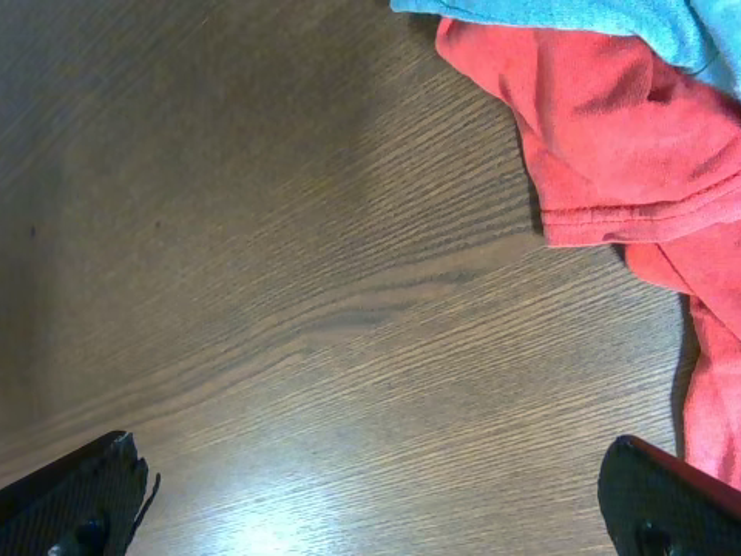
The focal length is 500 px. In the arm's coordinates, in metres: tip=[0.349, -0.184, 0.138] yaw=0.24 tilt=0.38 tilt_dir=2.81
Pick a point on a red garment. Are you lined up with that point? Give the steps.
Red garment: pixel (653, 155)
Going straight down, the gripper lands at: (474, 285)
Gap right in the image ≈ 0.063 m
Gap up in the image ≈ 0.058 m
Image right, in the arm's axes = (cos(yaw), sin(yaw)) = (cos(0.24), sin(0.24)) = (0.971, 0.238)
Image up, in the arm's axes = (-sin(yaw), cos(yaw)) = (-0.238, 0.971)
Move = gap right × image right + gap up × image up = 0.063 × (0.971, 0.238) + 0.058 × (-0.238, 0.971) = (0.047, 0.071) m
Goal = tip + move = (0.349, -0.184) + (0.047, 0.071) = (0.396, -0.113) m
Length of the move = √(0.047² + 0.071²) = 0.085 m
Lined up (within 0.02 m)? 0.085 ≥ 0.02, so no
